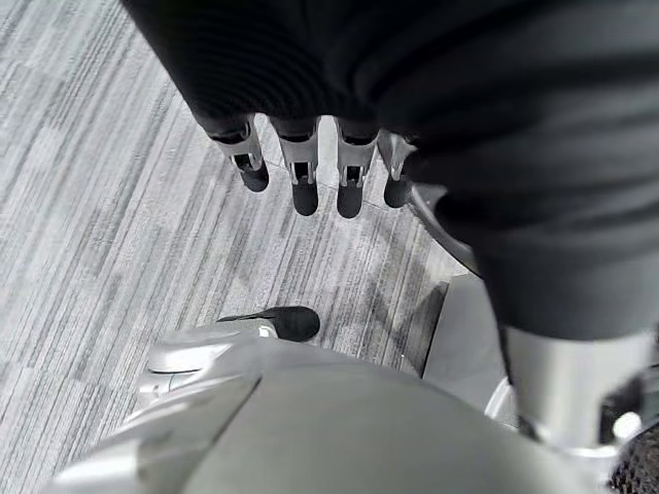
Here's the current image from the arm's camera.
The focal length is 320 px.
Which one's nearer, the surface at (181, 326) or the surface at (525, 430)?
the surface at (525, 430)
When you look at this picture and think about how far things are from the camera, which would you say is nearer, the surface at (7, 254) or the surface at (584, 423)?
the surface at (584, 423)
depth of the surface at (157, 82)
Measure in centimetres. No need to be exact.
56 centimeters
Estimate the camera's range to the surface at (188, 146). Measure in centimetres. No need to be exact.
56 centimeters
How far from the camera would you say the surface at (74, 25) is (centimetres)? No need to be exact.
54 centimeters
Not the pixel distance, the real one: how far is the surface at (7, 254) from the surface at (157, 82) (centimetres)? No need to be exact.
36 centimeters
